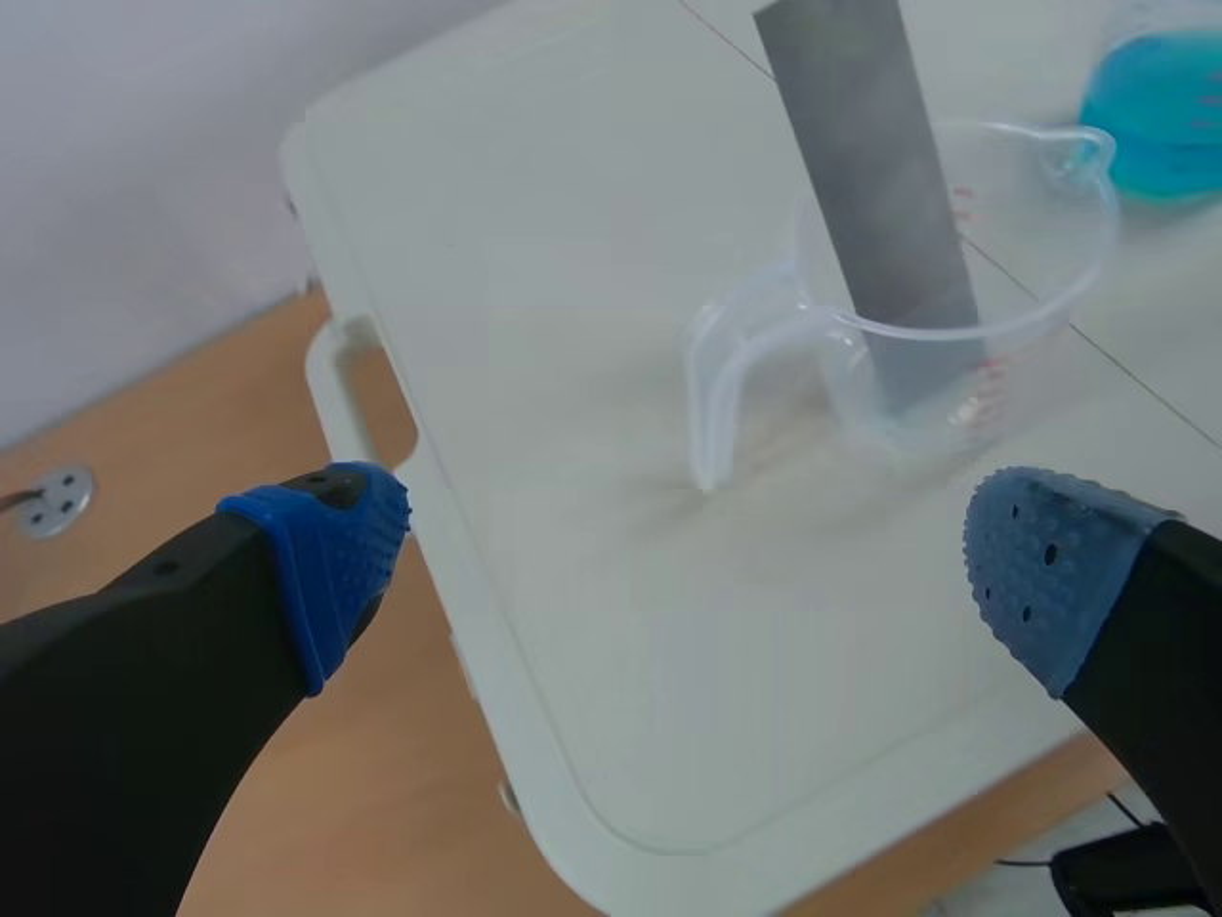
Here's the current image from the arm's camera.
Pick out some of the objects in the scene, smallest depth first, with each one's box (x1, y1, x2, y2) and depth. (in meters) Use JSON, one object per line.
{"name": "gray metal strip", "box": [756, 0, 978, 403], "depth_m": 0.228}
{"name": "beaker with blue liquid", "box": [1081, 0, 1222, 199], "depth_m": 0.309}
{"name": "clear plastic measuring cup", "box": [685, 122, 1119, 491], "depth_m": 0.323}

